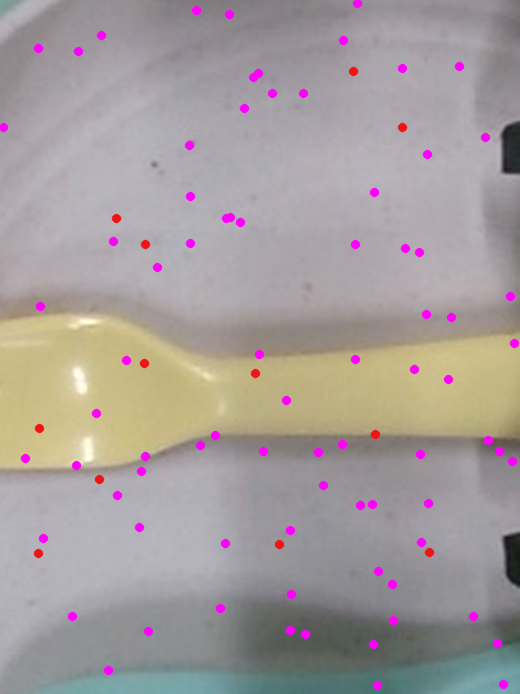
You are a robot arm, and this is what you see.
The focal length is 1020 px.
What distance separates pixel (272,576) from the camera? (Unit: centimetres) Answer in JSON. {"answer_cm": 17.8}
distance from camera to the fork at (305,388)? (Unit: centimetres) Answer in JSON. {"answer_cm": 16.8}
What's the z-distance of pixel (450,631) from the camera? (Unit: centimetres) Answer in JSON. {"answer_cm": 18.3}
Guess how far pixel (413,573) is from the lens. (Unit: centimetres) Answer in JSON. {"answer_cm": 18.1}
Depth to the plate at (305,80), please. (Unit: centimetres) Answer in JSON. {"answer_cm": 17.2}
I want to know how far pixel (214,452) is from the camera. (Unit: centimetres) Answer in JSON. {"answer_cm": 17.6}
